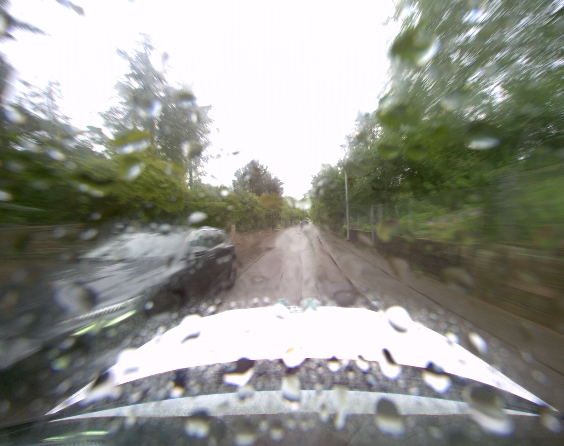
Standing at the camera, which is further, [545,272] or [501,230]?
[501,230]

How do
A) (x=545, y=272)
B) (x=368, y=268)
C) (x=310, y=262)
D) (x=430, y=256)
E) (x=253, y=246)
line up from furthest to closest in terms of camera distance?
(x=253, y=246), (x=310, y=262), (x=368, y=268), (x=430, y=256), (x=545, y=272)

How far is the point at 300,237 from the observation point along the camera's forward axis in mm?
21323

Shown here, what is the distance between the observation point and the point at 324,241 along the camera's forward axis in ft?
49.2

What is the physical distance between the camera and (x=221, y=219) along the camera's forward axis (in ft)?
40.5

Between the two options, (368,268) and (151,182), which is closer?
(368,268)

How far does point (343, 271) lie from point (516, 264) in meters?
3.82

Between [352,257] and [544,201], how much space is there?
5.84 m

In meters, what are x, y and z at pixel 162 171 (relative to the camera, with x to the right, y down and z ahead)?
(-5.01, -2.14, 9.84)

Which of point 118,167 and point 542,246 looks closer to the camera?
point 542,246

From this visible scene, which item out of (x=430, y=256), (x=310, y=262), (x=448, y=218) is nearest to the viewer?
(x=430, y=256)

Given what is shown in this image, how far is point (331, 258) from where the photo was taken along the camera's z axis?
352 inches

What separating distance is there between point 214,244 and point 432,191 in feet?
49.8

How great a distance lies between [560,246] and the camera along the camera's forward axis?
2485 mm

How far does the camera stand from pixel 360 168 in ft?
56.1

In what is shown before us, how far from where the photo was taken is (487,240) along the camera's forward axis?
138 inches

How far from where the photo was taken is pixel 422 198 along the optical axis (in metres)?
15.5

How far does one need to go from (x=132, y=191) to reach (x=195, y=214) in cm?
298

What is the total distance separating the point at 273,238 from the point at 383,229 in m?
11.2

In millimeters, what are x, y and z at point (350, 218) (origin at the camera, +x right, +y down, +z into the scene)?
(5137, -335, 16576)

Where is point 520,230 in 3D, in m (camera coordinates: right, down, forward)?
(3.38, 0.11, 3.05)

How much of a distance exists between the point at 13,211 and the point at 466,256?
11.0 meters

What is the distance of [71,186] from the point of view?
10425mm
